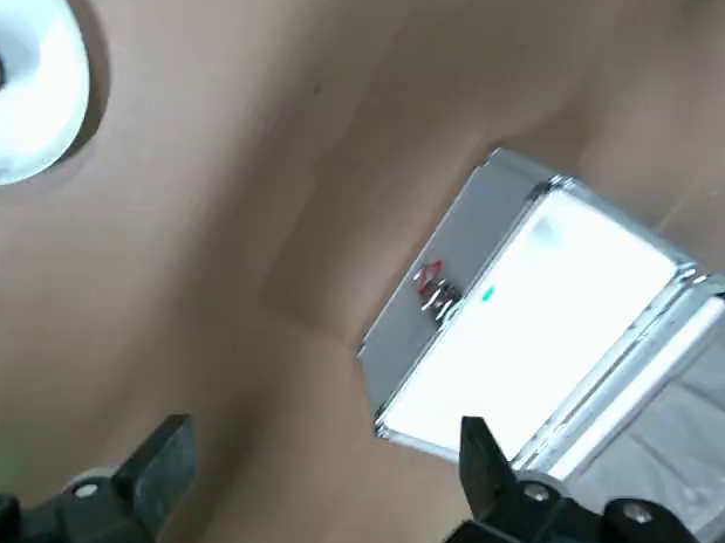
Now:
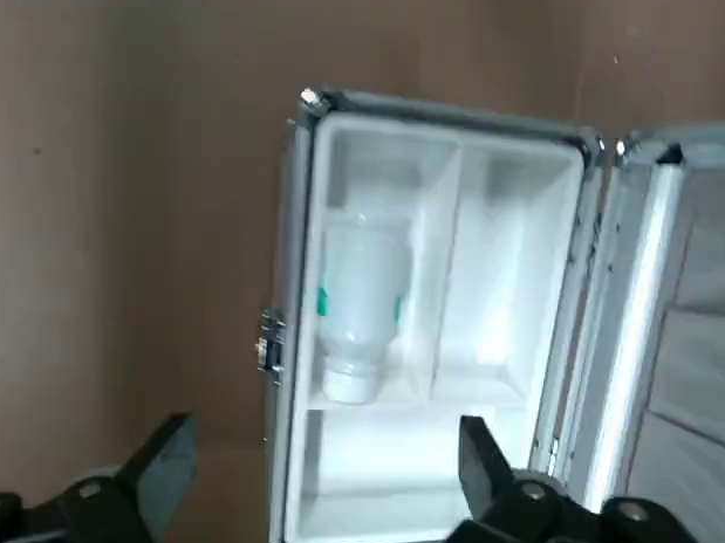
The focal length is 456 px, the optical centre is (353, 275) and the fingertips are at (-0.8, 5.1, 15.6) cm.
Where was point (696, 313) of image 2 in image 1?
[692, 391]
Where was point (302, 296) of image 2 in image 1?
[477, 282]
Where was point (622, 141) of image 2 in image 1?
[705, 276]
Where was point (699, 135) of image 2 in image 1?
out of view
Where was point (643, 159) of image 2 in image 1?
[709, 290]
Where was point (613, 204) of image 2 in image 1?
[676, 307]
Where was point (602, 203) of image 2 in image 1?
[671, 303]
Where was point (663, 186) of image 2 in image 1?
[710, 310]
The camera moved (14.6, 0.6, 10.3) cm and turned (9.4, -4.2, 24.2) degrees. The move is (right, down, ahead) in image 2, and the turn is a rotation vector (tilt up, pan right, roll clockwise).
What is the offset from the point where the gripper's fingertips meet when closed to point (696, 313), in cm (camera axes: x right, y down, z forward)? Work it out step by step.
Match in image 1: (692, 391)
Lens distortion: small
Without the rotation = (692, 391) rotated by (-9.4, 4.2, -24.2) degrees = (794, 307)
Disparity in x = 794 - 696 = 98 px
Pixels from centre = 794 - 353 = 441 px
Depth = (focal length × move right - pixels from centre × move ahead) / disparity = (456 × 14.6 - 441 × 10.3) / 98 = (6657.6 - 4542.3) / 98 = 2115.3 / 98 = 21.6 cm
Right of the camera ≈ 16.5 cm
Down from the camera ≈ 1.8 cm
From the fingertips = (right, down, depth) - fingertips = (16.5, 1.8, 21.6) - (-0.8, 5.1, 15.6) = (17.3, -3.3, 6.0) cm
If I closed now, would that point be between the fingertips? no
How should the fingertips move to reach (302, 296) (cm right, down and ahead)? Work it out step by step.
Match in image 1: (477, 282)
Lens distortion: small
Without the rotation = (477, 282) rotated by (-9.4, 4.2, -24.2) degrees = (521, 296)
Disparity in x = 521 - 302 = 219 px
Pixels from centre = 521 - 353 = 168 px
Depth = (focal length × move right - pixels from centre × move ahead) / disparity = (456 × 14.6 - 168 × 10.3) / 219 = (6657.6 - 1730.4) / 219 = 4927.2 / 219 = 22.5 cm
Right of the camera = (x - centre x) × depth / focal length = (302 - 353) × 22.5 / 456 = -2.5 cm
Down from the camera = (y - centre y) × depth / focal length = (296 - 275) × 22.5 / 456 = 1.0 cm
From the fingertips = (right, down, depth) - fingertips = (-2.5, 1.0, 22.5) - (-0.8, 5.1, 15.6) = (-1.7, -4.1, 6.9) cm
If I closed now, would that point be between the fingertips? no
